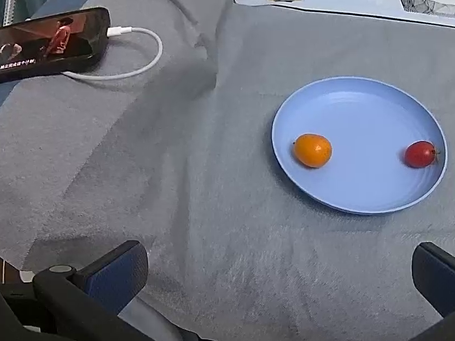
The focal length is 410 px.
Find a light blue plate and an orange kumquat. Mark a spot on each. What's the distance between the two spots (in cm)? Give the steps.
Light blue plate: at (366, 110), depth ≈ 46.7 cm
Orange kumquat: at (312, 150), depth ≈ 40.4 cm
Difference in the image plane ≈ 8.1 cm
Depth difference = 46.7 − 40.4 = 6.3 cm
Distance = √(difference in the image plane² + depth difference²) = √(8.1² + 6.3²) = 10.3 cm
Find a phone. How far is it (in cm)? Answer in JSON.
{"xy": [32, 48], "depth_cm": 29.2}
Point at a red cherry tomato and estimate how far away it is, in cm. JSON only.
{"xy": [420, 154], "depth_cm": 40.7}
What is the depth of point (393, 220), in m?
0.382
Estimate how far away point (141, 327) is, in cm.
26.2
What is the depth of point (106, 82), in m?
0.303
